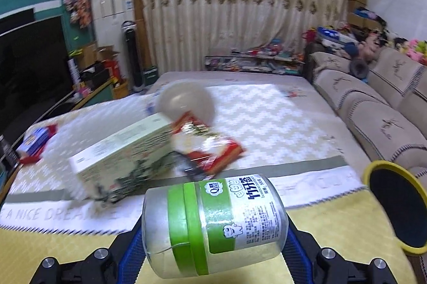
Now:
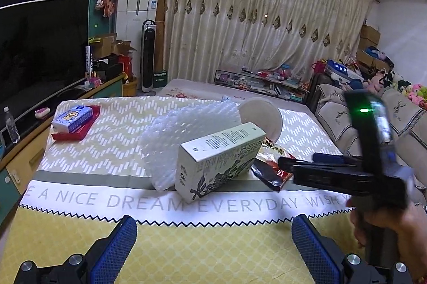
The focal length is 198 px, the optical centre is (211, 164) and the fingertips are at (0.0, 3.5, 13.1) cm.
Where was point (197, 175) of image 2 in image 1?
[88, 185]
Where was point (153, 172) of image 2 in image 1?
[70, 184]
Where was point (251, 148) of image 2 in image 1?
[154, 144]
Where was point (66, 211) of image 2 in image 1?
[20, 227]
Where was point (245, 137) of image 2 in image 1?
[139, 133]
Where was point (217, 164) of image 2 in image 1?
[106, 171]
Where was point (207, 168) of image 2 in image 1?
[95, 176]
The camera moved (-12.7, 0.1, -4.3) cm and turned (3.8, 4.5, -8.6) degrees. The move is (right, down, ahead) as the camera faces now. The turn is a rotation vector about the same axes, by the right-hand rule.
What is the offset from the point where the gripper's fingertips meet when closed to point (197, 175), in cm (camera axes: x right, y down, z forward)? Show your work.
Match in image 1: (88, 185)
Lens distortion: too large to triangulate
Estimated depth ≈ 20.3 cm
Right of the camera = (x - centre x) × depth / focal length = (197 - 211) × 20.3 / 198 = -1.4 cm
Down from the camera = (y - centre y) × depth / focal length = (175 - 164) × 20.3 / 198 = 1.1 cm
From the fingertips = (right, down, depth) - fingertips = (-1.4, 1.1, 20.3) - (0.0, 3.5, 13.1) = (-1.4, -2.4, 7.2) cm
Is that point where the fingertips would close? no
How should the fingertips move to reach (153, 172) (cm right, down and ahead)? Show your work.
Match in image 1: (70, 184)
Lens distortion: too large to triangulate
Estimated depth ≈ 22.0 cm
Right of the camera ≈ -6.6 cm
Down from the camera ≈ 0.9 cm
From the fingertips = (right, down, depth) - fingertips = (-6.6, 0.9, 22.0) - (0.0, 3.5, 13.1) = (-6.6, -2.6, 8.9) cm
Is that point where the fingertips would close? no
